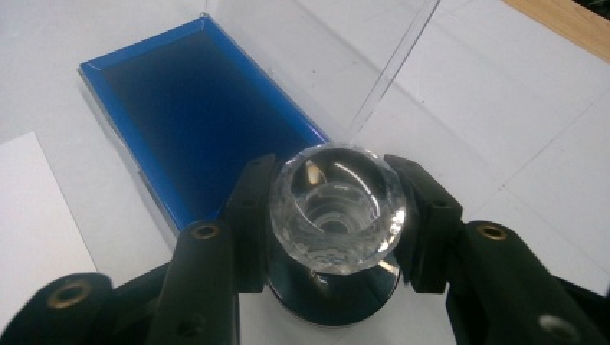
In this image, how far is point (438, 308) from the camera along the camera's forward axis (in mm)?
138

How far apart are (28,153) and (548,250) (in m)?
0.276

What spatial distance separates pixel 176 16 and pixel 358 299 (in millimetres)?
235

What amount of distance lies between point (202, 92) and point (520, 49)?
0.231 m

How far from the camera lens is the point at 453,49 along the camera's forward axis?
0.748 ft

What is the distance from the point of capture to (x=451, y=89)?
0.679 feet

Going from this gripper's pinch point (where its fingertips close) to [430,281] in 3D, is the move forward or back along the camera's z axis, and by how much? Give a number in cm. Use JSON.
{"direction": "back", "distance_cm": 3.6}

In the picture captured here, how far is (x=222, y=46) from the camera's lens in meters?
0.194

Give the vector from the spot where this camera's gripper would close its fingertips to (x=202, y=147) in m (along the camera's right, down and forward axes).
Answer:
(-0.060, -0.019, 0.045)

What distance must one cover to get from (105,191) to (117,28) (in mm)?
133

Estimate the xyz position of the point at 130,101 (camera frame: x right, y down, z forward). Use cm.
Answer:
(-9.5, -3.9, 17.0)

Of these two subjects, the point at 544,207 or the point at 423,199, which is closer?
the point at 423,199

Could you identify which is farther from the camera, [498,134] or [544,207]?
[498,134]

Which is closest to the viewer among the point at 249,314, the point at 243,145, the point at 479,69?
the point at 249,314

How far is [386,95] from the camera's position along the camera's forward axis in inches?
7.94

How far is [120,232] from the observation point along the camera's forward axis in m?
0.148

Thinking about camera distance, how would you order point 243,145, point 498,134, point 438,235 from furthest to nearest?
1. point 498,134
2. point 243,145
3. point 438,235

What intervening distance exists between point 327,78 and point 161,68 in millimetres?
102

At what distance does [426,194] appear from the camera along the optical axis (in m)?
0.078

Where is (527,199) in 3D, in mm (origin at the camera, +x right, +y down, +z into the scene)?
(121, 15, 169)

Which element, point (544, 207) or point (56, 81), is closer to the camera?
point (544, 207)

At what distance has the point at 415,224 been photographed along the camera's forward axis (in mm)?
79

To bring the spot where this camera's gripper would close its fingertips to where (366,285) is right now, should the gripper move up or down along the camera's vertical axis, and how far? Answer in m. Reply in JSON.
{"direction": "down", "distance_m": 0.025}

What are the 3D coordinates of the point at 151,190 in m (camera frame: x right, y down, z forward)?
(-0.073, 0.009, 0.149)

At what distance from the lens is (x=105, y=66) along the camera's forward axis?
0.181 m

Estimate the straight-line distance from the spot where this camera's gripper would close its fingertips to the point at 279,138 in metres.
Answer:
0.059

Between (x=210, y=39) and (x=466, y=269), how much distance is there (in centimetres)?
19.3
